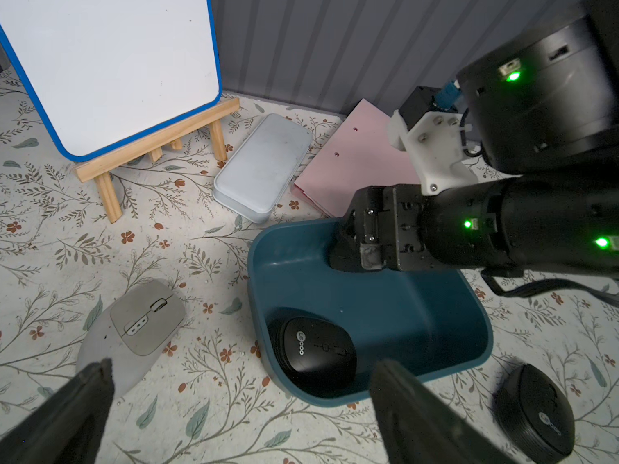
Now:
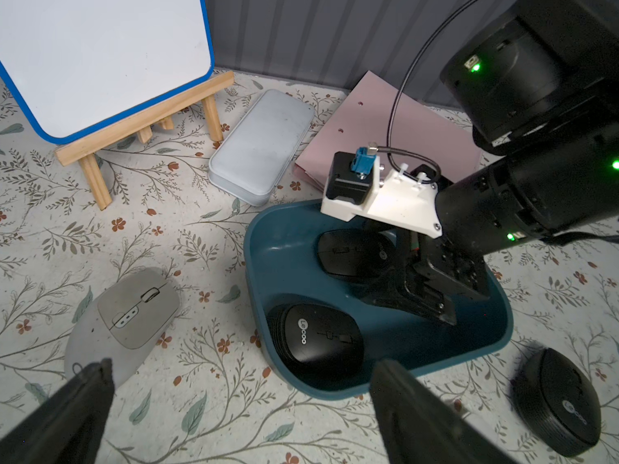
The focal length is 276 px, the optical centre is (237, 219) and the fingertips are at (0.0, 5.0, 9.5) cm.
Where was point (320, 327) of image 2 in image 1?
[317, 340]
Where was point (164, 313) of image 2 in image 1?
[171, 322]
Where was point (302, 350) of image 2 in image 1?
[300, 361]
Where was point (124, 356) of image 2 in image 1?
[133, 363]
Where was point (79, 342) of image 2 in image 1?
[91, 349]
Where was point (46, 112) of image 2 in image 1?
[67, 131]
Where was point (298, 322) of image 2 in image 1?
[296, 334]
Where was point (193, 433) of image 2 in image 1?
[196, 437]
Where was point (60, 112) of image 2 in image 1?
[81, 130]
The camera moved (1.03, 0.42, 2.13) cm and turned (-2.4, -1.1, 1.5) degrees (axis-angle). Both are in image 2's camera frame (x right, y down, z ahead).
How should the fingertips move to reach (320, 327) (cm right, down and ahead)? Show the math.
Match in image 1: (317, 340)
Lens distortion: small
With the camera's turn undone = (317, 340) rotated by (2.4, 1.1, -1.5) degrees = (324, 325)
Shift in x = 324 - 320 = 4 px, too small to triangulate
Depth ≈ 25.8 cm
Right of the camera ≈ 7.8 cm
Down from the camera ≈ 9.5 cm
Offset = (right, down, depth) - fingertips = (7.8, 9.5, 25.8) - (0.0, 5.0, 9.5) = (7.8, 4.5, 16.3) cm
Between the fingers? no
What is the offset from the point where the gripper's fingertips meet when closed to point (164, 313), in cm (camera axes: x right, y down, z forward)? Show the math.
Match in image 1: (171, 322)
Lens distortion: small
With the camera's turn undone = (171, 322) rotated by (2.4, 1.1, -1.5) degrees = (180, 310)
Shift in x = 180 - 164 = 16 px
Pixels from centre = 180 - 237 = -57 px
Depth = (focal length · move right - pixels from centre · move ahead) / shift = (276 · 1.03 - (-57) · 2.13) / 16 = (284.28 - (-121.41)) / 16 = 405.69 / 16 = 25.4 cm
Right of the camera ≈ -6.7 cm
Down from the camera ≈ 8.0 cm
Offset = (right, down, depth) - fingertips = (-6.7, 8.0, 25.4) - (0.0, 5.0, 9.5) = (-6.7, 3.0, 15.9) cm
Between the fingers? no
